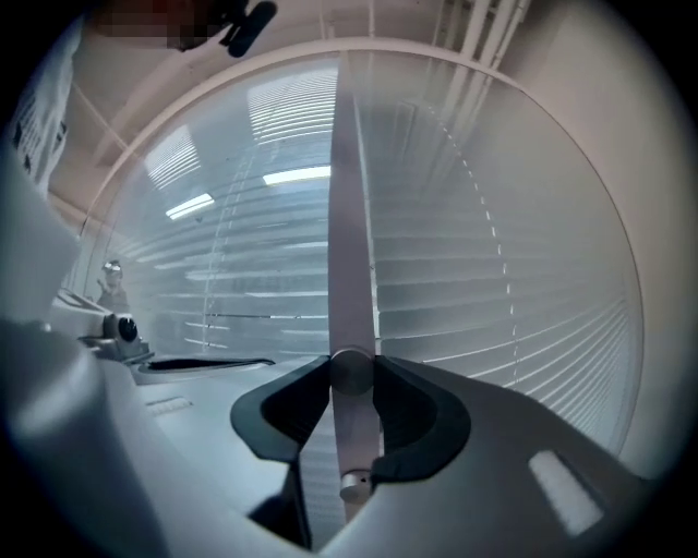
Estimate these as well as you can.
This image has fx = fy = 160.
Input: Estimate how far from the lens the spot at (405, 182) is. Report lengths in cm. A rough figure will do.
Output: Its depth is about 18 centimetres.
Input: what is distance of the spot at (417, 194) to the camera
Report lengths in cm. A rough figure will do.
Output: Roughly 17 centimetres.
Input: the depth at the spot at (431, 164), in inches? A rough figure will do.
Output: Depth: 7 inches.
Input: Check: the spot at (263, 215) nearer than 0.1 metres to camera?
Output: no
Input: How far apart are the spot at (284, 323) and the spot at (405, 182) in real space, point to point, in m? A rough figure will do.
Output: Just about 0.20 metres.
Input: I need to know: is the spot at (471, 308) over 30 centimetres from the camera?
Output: no
